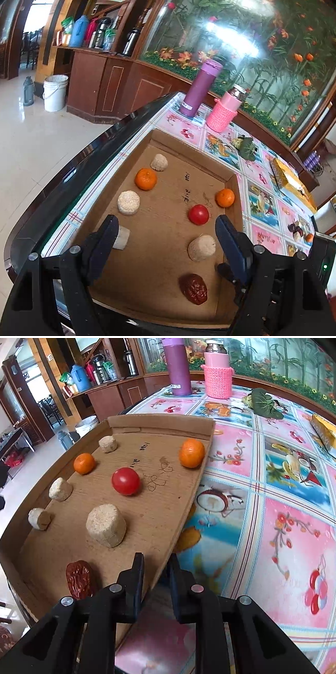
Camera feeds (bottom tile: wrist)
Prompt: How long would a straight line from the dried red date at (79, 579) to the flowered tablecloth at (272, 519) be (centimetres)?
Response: Approximately 18.8 centimetres

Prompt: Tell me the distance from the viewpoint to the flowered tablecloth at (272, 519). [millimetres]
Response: Approximately 140 millimetres

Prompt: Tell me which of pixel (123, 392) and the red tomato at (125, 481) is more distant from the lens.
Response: Pixel (123, 392)

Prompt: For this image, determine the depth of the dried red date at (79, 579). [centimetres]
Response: Approximately 10.1 centimetres

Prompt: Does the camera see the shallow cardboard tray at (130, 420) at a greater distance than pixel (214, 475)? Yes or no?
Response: Yes

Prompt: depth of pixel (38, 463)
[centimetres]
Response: Approximately 194.5 centimetres

